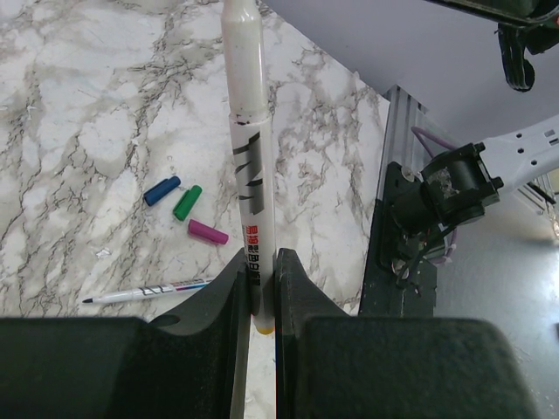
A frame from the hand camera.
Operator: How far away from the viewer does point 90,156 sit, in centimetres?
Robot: 31.8 centimetres
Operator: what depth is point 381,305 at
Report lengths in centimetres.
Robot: 43.0 centimetres
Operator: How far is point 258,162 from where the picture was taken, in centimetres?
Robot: 8.7 centimetres
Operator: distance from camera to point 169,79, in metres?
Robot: 0.402 metres
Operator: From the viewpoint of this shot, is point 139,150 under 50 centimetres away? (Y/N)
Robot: Y
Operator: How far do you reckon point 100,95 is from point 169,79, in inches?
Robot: 3.3 inches
